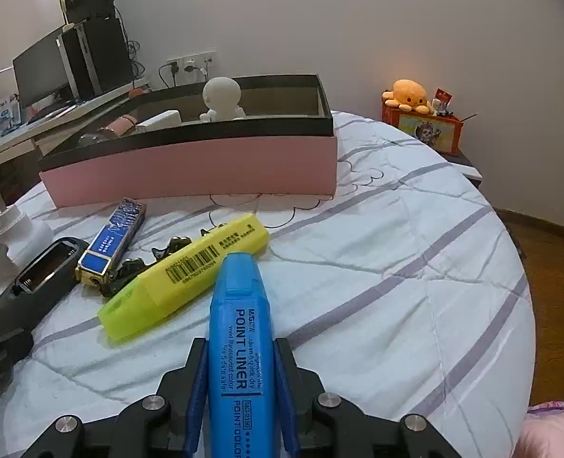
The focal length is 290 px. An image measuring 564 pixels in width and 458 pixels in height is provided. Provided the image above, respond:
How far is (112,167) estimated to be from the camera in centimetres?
21.6

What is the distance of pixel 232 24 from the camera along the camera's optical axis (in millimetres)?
1062

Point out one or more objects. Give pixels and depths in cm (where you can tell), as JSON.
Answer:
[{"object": "blue-and-gold lighter", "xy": [111, 239], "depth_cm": 17.1}, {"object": "black hair clip", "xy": [130, 268]}, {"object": "pink box", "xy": [197, 168], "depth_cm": 21.5}, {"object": "yellow highlighter", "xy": [187, 277], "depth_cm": 13.9}, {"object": "blue highlighter", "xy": [239, 310], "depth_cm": 11.3}, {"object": "striped white quilt", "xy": [386, 282], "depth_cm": 14.6}]

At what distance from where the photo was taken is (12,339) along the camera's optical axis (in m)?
0.10

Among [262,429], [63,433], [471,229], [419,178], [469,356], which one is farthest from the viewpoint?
[419,178]

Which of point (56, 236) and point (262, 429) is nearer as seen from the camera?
point (262, 429)

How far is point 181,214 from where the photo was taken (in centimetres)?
20.8

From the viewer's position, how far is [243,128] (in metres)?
0.20

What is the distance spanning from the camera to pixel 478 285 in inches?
5.57

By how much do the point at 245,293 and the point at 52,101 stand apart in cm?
186.0

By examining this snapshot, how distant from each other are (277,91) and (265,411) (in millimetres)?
394

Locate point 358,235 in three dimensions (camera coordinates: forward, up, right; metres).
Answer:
(0.177, -0.003, 0.047)

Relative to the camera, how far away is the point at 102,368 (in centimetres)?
10.8

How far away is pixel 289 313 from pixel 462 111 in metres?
1.48

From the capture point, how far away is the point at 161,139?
7.93 inches

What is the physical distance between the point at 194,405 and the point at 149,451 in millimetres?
21

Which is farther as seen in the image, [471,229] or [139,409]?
[471,229]

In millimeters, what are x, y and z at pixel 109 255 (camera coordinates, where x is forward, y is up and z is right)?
(160, -14, -107)
